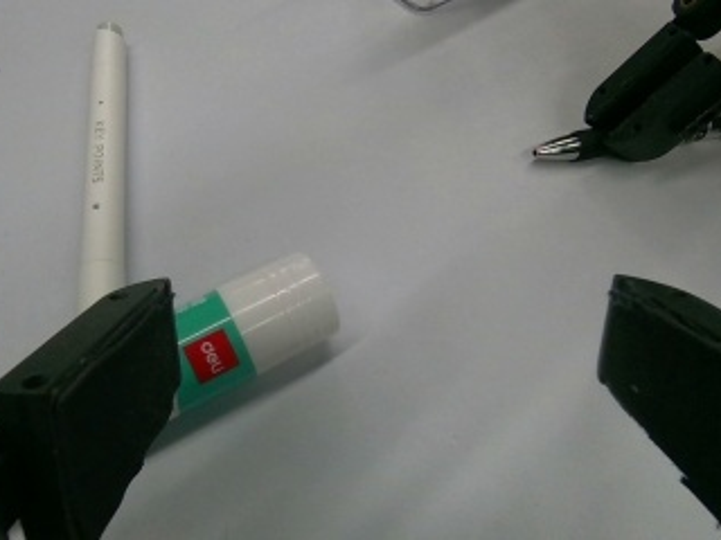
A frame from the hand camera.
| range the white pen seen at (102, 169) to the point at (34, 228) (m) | 0.030 |
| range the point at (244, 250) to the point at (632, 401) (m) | 0.117 |
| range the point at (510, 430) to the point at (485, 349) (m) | 0.024 |
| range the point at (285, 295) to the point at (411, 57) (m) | 0.145 |
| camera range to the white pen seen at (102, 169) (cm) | 15.7 |
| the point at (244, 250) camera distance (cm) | 16.0 |
